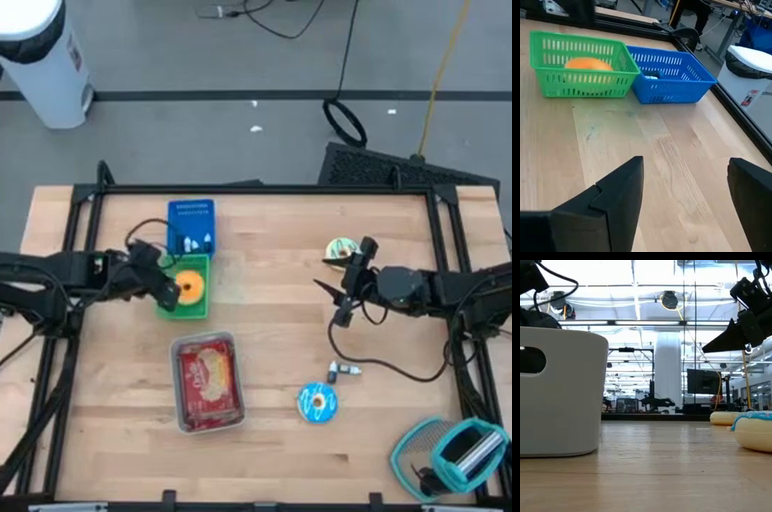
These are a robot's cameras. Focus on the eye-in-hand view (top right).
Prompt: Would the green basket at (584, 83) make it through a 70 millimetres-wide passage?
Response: Nope

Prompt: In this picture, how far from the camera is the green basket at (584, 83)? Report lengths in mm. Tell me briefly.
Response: The green basket at (584, 83) is at a depth of 345 millimetres.

